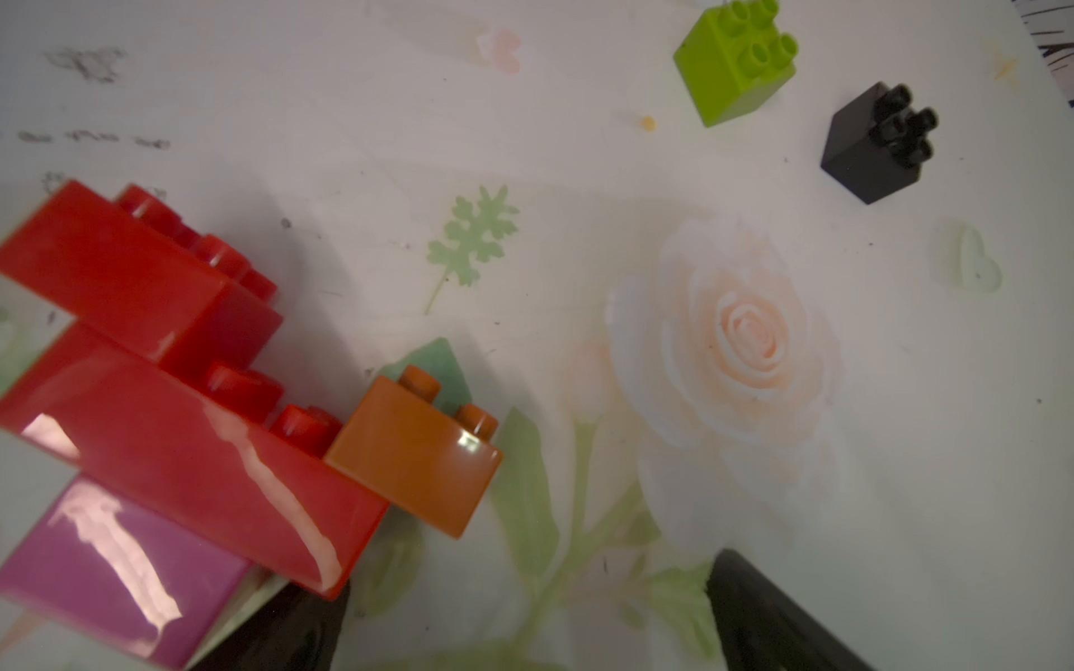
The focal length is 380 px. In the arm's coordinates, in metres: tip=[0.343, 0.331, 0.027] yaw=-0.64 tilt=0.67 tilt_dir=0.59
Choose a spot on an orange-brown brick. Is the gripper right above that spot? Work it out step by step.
Orange-brown brick: at (423, 457)
Spot straight below the gripper: (515, 543)
Offset right in the picture: about -0.027 m
Offset up in the picture: about 0.026 m
Picture right, in the arm's axes = (cos(yaw), sin(yaw)) = (cos(-0.64), sin(-0.64)) = (0.802, -0.597)
Picture up, in the arm's axes = (-sin(yaw), cos(yaw)) = (0.597, 0.802)
Move = offset right * picture right + offset up * picture up = -0.027 * (0.802, -0.597) + 0.026 * (0.597, 0.802) = (-0.006, 0.037) m
New position = tip + move = (0.343, 0.331) + (-0.006, 0.037) = (0.337, 0.368) m
Distance to move = sqrt((-0.006)^2 + 0.037^2) = 0.037 m
Lined up (within 0.02 m)? 0.037 >= 0.02, so no
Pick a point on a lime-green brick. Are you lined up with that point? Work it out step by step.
Lime-green brick: at (736, 54)
Spot straight below the gripper: (515, 543)
Offset right in the picture: about 0.078 m
Offset up in the picture: about 0.159 m
Picture right, in the arm's axes = (cos(yaw), sin(yaw)) = (cos(-0.64), sin(-0.64)) = (0.802, -0.597)
Picture up, in the arm's axes = (-sin(yaw), cos(yaw)) = (0.597, 0.802)
Move = offset right * picture right + offset up * picture up = 0.078 * (0.802, -0.597) + 0.159 * (0.597, 0.802) = (0.157, 0.081) m
New position = tip + move = (0.343, 0.331) + (0.157, 0.081) = (0.500, 0.412) m
Distance to move = sqrt(0.157^2 + 0.081^2) = 0.177 m
Lined up (within 0.02 m)? 0.177 >= 0.02, so no
